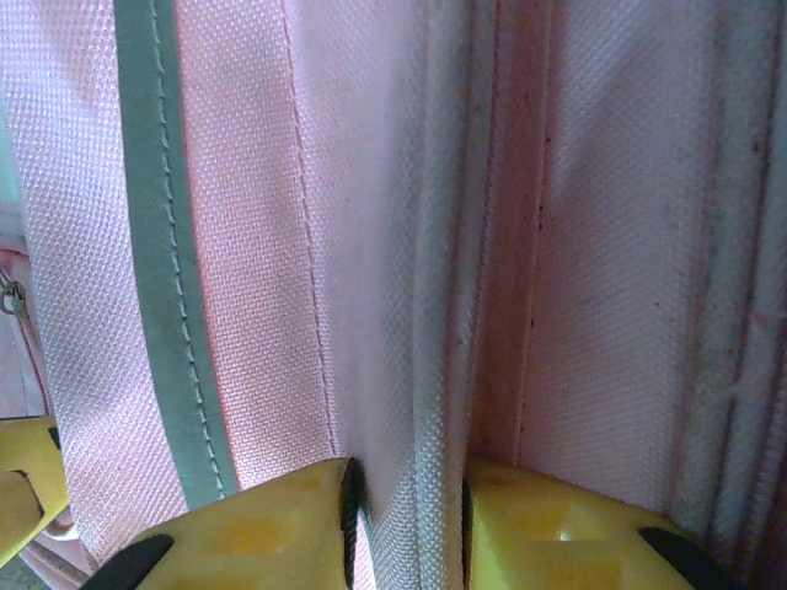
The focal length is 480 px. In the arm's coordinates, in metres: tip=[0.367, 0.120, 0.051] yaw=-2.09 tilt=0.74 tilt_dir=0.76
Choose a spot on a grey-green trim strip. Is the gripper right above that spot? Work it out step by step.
Grey-green trim strip: at (165, 246)
Going straight down, the gripper lands at: (403, 477)
Error right in the image ≈ -0.045 m
Error up in the image ≈ 0.044 m
Image right, in the arm's axes = (cos(yaw), sin(yaw)) = (cos(-2.09), sin(-2.09)) = (-0.496, -0.868)
Image up, in the arm's axes = (-sin(yaw), cos(yaw)) = (0.868, -0.496)
Move = error right · image right + error up · image up = -0.045 · (-0.496, -0.868) + 0.044 · (0.868, -0.496) = (0.061, 0.017) m
New position = tip + move = (0.367, 0.120) + (0.061, 0.017) = (0.428, 0.137) m
Length of the move = √(0.061² + 0.017²) = 0.063 m
Lined up (within 0.02 m)? 0.063 ≥ 0.02, so no
